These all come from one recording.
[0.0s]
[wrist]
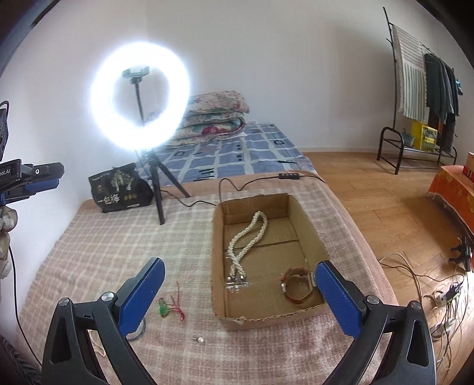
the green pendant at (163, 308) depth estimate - 262 millimeters
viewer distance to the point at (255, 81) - 1295 millimeters
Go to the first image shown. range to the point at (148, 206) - 549 millimeters
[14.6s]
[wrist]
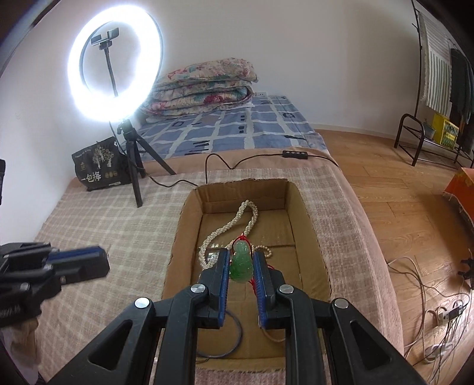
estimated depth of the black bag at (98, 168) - 433 millimeters
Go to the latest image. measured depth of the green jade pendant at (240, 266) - 115 millimeters
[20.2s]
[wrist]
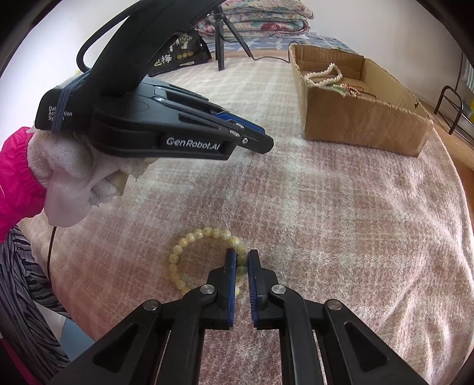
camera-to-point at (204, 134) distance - 81 millimeters
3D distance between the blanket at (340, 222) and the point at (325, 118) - 99 millimeters
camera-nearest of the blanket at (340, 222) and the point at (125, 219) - the blanket at (340, 222)
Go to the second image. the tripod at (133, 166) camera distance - 368 millimeters
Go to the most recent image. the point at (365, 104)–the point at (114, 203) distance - 276 millimeters
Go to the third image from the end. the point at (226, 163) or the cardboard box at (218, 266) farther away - the point at (226, 163)
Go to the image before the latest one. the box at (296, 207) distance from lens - 269 millimeters
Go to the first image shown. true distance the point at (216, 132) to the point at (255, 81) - 679 millimeters
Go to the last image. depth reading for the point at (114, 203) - 175 millimeters
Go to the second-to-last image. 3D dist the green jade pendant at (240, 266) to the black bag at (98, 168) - 560 millimeters
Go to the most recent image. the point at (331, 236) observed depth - 123 millimeters
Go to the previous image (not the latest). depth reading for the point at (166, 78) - 813 millimeters
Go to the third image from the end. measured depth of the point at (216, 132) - 1113 millimeters
